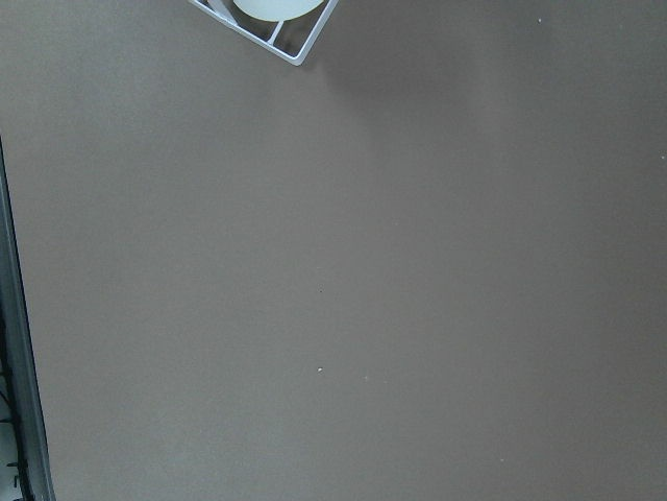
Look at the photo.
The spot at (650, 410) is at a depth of 36.9 cm.
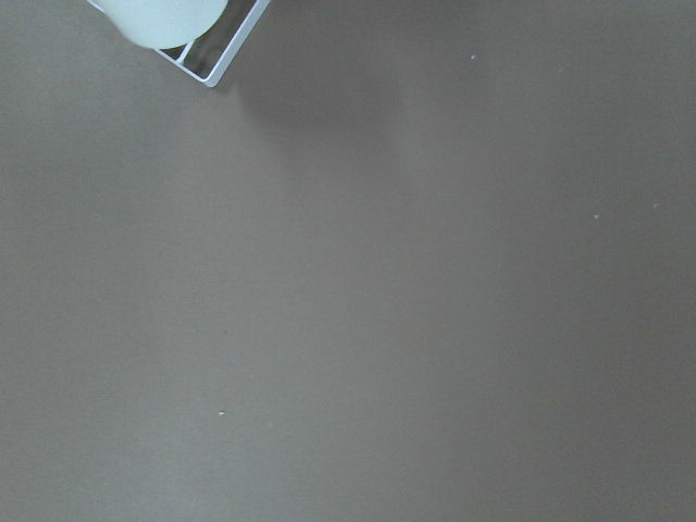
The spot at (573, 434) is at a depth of 37.6 cm.
